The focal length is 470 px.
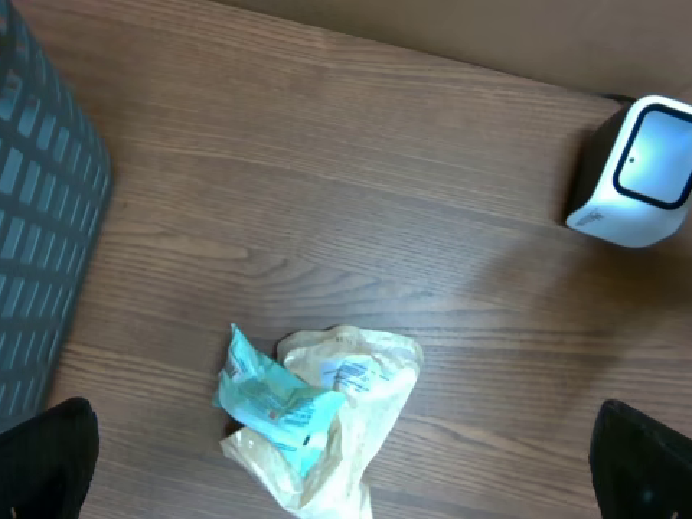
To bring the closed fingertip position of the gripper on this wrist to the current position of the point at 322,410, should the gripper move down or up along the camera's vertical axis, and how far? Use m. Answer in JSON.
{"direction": "down", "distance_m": 0.086}

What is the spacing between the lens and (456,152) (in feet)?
1.622

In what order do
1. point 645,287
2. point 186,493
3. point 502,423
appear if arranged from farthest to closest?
point 645,287, point 502,423, point 186,493

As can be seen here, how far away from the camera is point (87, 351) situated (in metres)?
0.432

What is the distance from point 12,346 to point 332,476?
0.258 metres

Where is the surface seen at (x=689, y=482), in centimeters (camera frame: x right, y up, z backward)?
(5.0, -3.2, -6.8)

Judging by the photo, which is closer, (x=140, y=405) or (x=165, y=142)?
(x=140, y=405)

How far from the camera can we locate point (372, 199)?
1.569 feet

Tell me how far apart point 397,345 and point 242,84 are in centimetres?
30.9

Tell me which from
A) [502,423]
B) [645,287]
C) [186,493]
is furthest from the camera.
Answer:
[645,287]

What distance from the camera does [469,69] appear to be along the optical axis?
0.510 m

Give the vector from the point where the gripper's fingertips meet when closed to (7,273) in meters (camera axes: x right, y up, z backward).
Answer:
(-0.218, 0.025, -0.203)

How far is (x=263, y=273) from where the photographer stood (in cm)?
45.7

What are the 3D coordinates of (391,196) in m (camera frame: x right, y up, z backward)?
(0.046, 0.064, -0.481)

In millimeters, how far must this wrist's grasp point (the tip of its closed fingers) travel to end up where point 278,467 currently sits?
321

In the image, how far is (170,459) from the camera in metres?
0.424

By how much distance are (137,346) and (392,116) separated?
13.52 inches

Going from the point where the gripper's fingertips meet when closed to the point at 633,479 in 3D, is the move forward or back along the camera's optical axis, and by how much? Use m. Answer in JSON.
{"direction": "back", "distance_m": 0.017}

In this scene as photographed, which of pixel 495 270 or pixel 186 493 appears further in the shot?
pixel 495 270

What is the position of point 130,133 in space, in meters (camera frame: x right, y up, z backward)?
(-0.218, 0.127, -0.467)

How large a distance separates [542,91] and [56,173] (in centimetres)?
47.8

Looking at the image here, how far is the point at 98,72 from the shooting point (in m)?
0.474

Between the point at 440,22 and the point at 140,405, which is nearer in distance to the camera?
the point at 140,405

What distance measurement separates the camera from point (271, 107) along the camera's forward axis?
1.588ft

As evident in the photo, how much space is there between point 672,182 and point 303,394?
384 mm

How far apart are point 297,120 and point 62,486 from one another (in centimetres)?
44.2

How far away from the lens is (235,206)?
46.5 centimetres
